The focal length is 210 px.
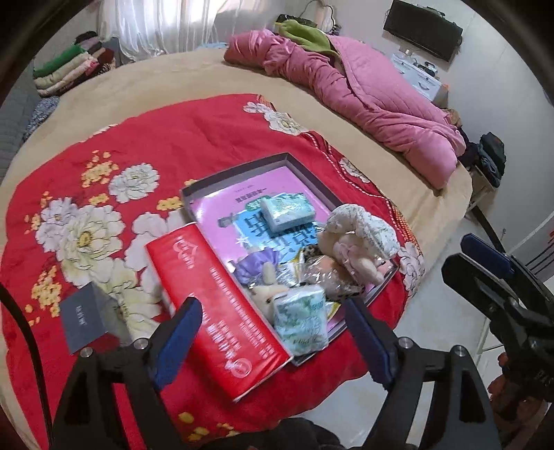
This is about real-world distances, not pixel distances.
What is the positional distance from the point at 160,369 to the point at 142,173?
0.41 metres

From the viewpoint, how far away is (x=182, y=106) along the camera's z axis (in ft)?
1.57

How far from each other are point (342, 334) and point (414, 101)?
865mm

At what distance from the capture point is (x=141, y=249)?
27.2cm

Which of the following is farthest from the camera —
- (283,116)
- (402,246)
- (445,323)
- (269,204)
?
(445,323)

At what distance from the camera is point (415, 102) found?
0.56m

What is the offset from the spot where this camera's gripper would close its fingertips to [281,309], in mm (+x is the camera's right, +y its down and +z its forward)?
(7, 32, 73)

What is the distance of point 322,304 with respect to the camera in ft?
0.68

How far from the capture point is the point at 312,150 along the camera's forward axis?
0.45 metres

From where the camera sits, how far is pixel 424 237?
0.40m

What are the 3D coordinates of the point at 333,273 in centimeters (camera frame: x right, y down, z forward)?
(6.9, 3.7, 24.4)

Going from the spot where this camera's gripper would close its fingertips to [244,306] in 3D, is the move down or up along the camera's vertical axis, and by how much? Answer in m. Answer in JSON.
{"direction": "down", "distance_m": 0.025}

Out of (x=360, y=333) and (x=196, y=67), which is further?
(x=196, y=67)

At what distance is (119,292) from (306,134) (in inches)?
20.14

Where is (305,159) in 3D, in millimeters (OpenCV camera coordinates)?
(67, -183, 442)

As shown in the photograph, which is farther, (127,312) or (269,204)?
(269,204)

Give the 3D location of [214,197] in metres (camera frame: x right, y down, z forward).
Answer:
(-0.102, -0.075, 0.340)

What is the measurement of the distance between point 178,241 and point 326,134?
517 mm

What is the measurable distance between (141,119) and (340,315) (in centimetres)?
65.2

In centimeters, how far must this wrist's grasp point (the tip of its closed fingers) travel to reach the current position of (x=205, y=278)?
9.1

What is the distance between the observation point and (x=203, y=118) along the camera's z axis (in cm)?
45.5

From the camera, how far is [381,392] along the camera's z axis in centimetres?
67.4

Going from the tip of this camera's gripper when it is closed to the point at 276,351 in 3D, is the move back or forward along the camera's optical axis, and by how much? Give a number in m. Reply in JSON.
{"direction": "forward", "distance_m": 0.043}

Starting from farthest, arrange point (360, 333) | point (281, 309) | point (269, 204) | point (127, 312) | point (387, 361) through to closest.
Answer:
point (269, 204)
point (127, 312)
point (281, 309)
point (360, 333)
point (387, 361)

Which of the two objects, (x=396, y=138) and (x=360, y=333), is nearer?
(x=360, y=333)

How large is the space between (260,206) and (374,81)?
0.73 meters

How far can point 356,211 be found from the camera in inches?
9.13
